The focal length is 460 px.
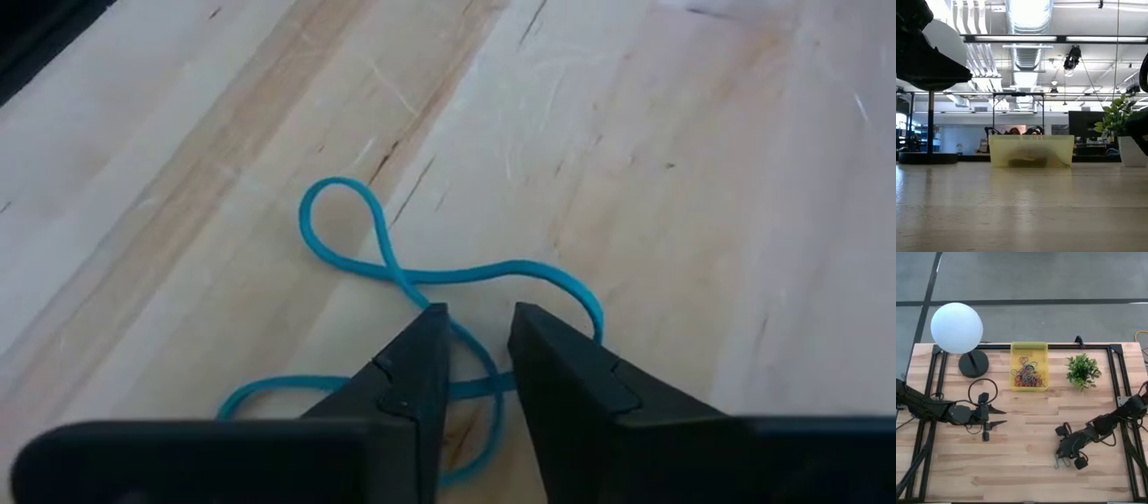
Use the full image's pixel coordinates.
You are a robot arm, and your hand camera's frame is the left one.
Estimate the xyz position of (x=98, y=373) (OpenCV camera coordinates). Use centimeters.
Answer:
(-7.2, 2.6, 9.4)

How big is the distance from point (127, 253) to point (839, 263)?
0.497 ft

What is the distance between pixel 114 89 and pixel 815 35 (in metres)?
0.18

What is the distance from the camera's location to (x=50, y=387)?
0.09 metres

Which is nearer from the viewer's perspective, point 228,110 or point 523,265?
point 523,265

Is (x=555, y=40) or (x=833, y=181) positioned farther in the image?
(x=555, y=40)

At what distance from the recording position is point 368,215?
0.10 meters

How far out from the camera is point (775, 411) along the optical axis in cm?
8.3

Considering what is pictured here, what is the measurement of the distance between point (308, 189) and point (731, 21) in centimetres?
11.5

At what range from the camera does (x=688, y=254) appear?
0.307ft

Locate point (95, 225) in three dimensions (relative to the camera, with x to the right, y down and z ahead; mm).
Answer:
(-82, -6, 106)

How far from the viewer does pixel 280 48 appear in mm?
124

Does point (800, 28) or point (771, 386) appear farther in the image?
point (800, 28)

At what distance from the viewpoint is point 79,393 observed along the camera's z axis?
93 millimetres

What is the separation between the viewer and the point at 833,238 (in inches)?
3.63

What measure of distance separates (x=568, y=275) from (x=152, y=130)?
0.11 m

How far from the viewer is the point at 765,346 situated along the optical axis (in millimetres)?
86
